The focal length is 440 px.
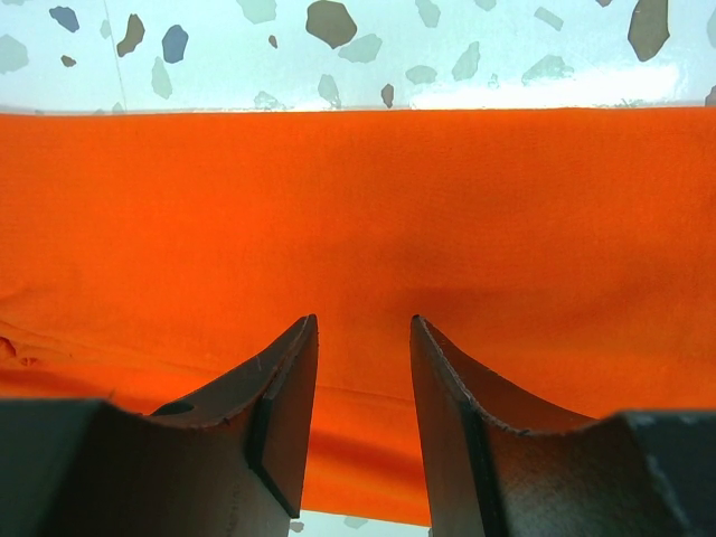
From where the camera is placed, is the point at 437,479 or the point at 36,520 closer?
the point at 36,520

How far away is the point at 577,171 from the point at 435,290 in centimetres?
7.0

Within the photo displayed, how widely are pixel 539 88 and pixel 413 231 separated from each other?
70 mm

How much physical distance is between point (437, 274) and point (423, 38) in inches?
3.58

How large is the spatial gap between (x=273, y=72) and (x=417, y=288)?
108 millimetres

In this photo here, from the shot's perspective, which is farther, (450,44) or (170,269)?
(170,269)

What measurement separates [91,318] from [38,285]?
34 mm

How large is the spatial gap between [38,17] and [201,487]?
0.794 ft

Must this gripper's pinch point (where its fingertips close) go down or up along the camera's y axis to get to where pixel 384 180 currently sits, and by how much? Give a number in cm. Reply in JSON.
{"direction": "up", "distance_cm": 5.6}

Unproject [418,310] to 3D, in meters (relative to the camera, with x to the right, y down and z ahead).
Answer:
(0.022, 0.015, 0.190)

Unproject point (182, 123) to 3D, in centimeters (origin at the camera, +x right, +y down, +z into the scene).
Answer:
(-8.1, -6.7, 19.3)

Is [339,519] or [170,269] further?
[339,519]

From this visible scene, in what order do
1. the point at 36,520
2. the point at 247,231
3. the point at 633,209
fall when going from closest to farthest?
the point at 36,520
the point at 633,209
the point at 247,231

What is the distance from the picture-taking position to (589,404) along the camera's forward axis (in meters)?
0.182

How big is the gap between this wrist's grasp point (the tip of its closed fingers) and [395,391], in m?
0.067

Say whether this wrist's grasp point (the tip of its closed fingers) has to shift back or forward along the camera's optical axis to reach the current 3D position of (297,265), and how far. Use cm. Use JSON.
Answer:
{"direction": "forward", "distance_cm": 4.8}

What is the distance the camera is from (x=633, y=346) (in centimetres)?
17.1

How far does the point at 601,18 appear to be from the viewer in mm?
148

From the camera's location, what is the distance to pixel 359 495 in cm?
22.4

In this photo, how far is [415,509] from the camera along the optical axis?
218 mm

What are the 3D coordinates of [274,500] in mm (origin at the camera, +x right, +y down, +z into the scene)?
(-17, 42, 82)

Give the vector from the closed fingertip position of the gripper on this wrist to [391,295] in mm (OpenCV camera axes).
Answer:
(12, -9, 42)

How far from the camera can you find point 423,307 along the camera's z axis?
0.189 metres

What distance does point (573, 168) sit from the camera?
160mm

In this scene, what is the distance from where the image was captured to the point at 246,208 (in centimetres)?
19.6

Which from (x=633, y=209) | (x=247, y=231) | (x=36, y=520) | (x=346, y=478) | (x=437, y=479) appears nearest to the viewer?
(x=36, y=520)

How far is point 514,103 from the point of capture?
162 mm
